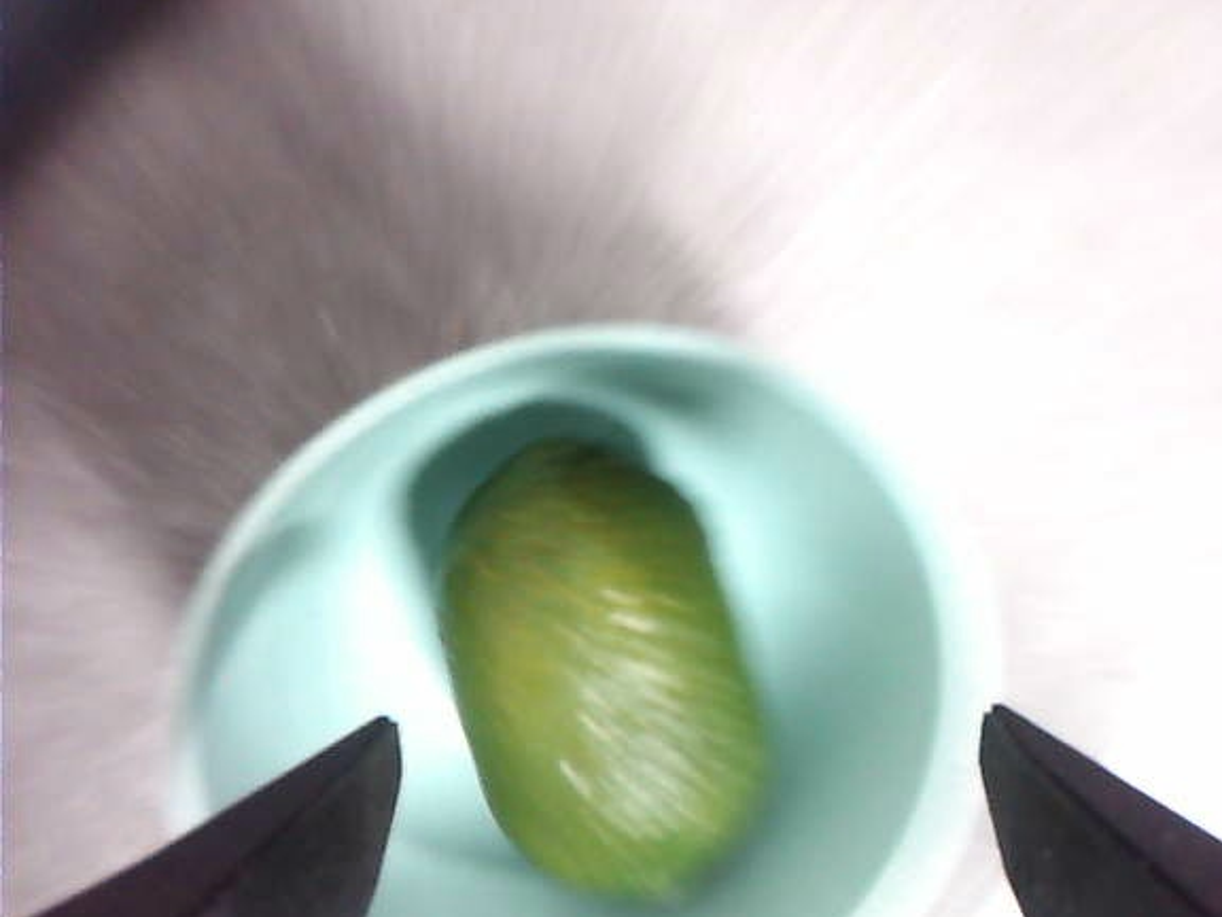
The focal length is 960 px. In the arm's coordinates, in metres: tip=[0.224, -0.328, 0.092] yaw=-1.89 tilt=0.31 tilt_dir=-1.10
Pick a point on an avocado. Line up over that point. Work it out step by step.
Avocado: at (601, 680)
Where the gripper would land: (661, 673)
Error right in the image ≈ -0.009 m
Error up in the image ≈ 0.000 m
Image right, in the arm's axes = (cos(yaw), sin(yaw)) = (cos(-1.89), sin(-1.89)) = (-0.314, -0.949)
Image up, in the arm's axes = (-sin(yaw), cos(yaw)) = (0.949, -0.314)
Move = error right · image right + error up · image up = -0.009 · (-0.314, -0.949) + 0.000 · (0.949, -0.314) = (0.003, 0.009) m
New position = tip + move = (0.224, -0.328) + (0.003, 0.009) = (0.227, -0.319) m
Length of the move = √(0.003² + 0.009²) = 0.009 m
Lined up to begin with (within 0.02 m)? 0.009 < 0.02, so yes
